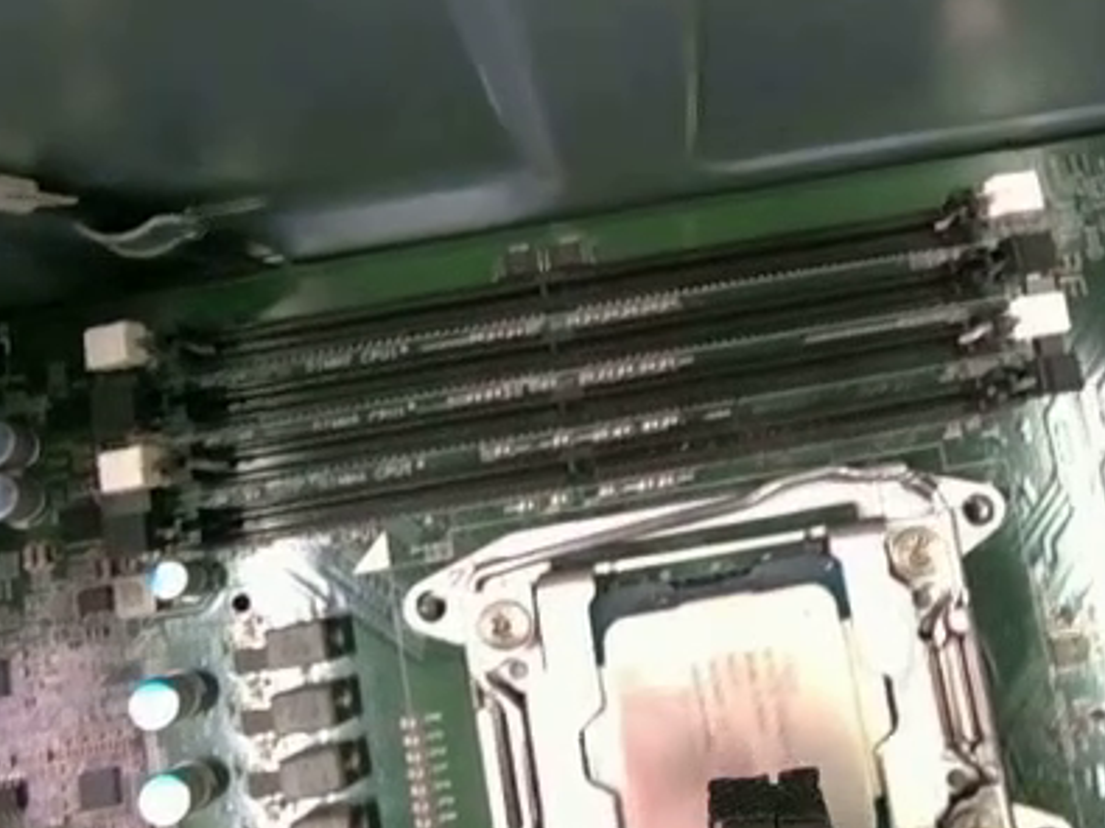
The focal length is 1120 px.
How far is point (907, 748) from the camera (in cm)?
17.9
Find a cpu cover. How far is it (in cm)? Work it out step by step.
Position in the image: (546, 597)
Endpoints: (488, 775), (986, 673)
Apparent size = sqrt((986 - 488)^2 + (775 - 673)^2) = 508 px
Physical size: about 8.3 cm
Distance from the camera = focal length * physical size / apparent size = 1120 * 8.3 / 508 = 18.3 cm
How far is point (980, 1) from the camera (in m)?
0.145
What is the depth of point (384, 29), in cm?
12.9
